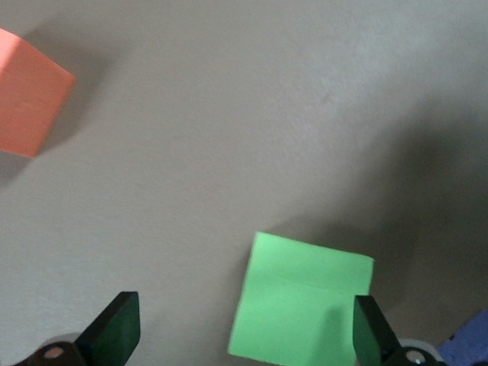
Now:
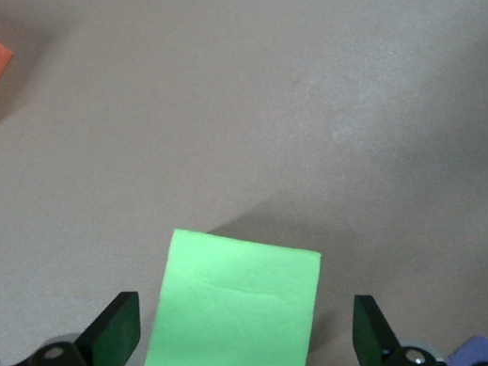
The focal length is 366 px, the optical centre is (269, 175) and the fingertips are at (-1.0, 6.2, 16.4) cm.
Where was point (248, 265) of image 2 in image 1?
[315, 264]
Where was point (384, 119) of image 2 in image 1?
[401, 129]
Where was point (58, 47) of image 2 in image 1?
[115, 71]
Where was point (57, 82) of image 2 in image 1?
[116, 102]
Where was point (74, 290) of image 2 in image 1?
[143, 283]
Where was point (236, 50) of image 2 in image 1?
[271, 70]
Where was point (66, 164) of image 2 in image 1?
[127, 174]
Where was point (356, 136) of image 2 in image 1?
[379, 145]
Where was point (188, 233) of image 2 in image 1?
[269, 236]
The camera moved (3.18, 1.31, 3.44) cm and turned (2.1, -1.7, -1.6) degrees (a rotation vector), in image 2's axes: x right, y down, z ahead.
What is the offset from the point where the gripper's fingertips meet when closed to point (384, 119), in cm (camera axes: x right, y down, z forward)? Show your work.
Same point in image 1: (401, 129)
Lens distortion: small
With the camera's turn undone = (401, 129) rotated by (-2.1, 1.7, 1.6) degrees = (414, 146)
Parallax in x = 414 − 384 = 30 px
Pixels from centre = 414 − 269 = 145 px
Depth = (focal length × move right − pixels from centre × move ahead) ÷ parallax = (366 × 3.18 − 145 × 3.44) ÷ 30 = (1163.88 − 498.8) ÷ 30 = 665.08 ÷ 30 = 22.2 cm
Right of the camera = (x − centre x) × depth ÷ focal length = (384 − 269) × 22.2 ÷ 366 = 7.0 cm
Down from the camera = (y − centre y) × depth ÷ focal length = (119 − 175) × 22.2 ÷ 366 = -3.4 cm
Offset = (right, down, depth) − fingertips = (7.0, -3.4, 22.2) − (-1.0, 6.2, 16.4) = (8.0, -9.6, 5.8) cm
Would closing now pinch that exact spot? no
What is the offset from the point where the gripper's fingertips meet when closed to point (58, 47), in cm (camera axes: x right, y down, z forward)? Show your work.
Same point in image 1: (115, 71)
Lens distortion: small
With the camera's turn undone = (115, 71) rotated by (-2.1, 1.7, 1.6) degrees = (132, 82)
Parallax in x = 132 − 58 = 74 px
Pixels from centre = 132 − 269 = -137 px
Depth = (focal length × move right − pixels from centre × move ahead) ÷ parallax = (366 × 3.18 − (-137) × 3.44) ÷ 74 = (1163.88 − (-471.28)) ÷ 74 = 1635.16 ÷ 74 = 22.1 cm
Right of the camera ≈ -12.9 cm
Down from the camera ≈ -7.8 cm
Offset = (right, down, depth) − fingertips = (-12.9, -7.8, 22.1) − (-1.0, 6.2, 16.4) = (-11.9, -14.0, 5.7) cm
Would closing now pinch that exact spot? no
